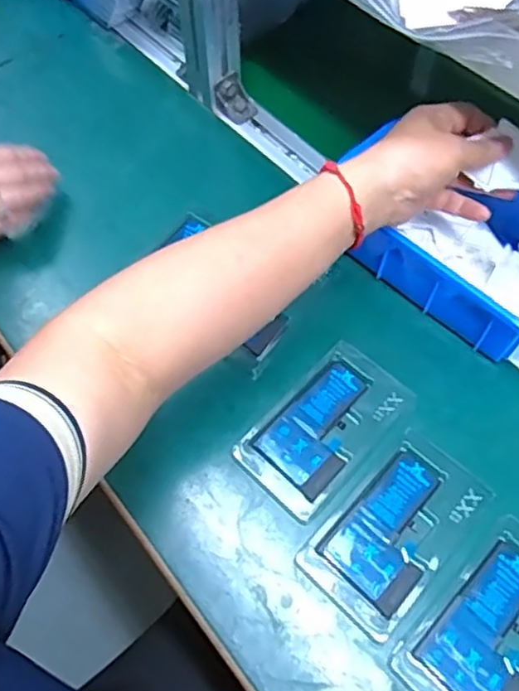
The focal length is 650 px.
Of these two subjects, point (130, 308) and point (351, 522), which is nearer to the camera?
point (130, 308)

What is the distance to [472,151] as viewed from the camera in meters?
0.467

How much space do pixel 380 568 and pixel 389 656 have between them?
5.1 cm

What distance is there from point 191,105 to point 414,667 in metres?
0.536

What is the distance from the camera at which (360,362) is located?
0.514m

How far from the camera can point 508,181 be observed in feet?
1.567

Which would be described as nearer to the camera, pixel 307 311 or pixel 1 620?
pixel 1 620

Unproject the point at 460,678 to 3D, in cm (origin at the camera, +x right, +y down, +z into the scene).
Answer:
(12.0, 19.9, 41.8)

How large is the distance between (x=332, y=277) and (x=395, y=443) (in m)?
0.146

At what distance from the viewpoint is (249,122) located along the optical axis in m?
0.636

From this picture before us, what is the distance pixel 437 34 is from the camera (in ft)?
1.172

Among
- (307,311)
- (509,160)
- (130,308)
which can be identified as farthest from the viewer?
(307,311)

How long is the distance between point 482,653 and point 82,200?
49.2 cm

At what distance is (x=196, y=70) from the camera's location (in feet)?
1.978

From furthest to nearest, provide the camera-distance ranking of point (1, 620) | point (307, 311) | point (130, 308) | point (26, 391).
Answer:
point (307, 311) > point (130, 308) > point (26, 391) > point (1, 620)

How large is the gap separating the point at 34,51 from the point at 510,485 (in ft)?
2.069

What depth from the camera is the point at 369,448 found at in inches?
19.04

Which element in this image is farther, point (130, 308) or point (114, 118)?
point (114, 118)

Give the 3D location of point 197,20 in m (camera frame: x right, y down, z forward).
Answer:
(-0.055, -0.290, 0.555)

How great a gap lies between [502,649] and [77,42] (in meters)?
0.678

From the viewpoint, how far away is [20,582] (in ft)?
0.948

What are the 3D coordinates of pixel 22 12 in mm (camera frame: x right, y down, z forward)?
(-284, -401, 734)

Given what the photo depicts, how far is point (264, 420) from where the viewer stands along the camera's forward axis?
49.4 cm
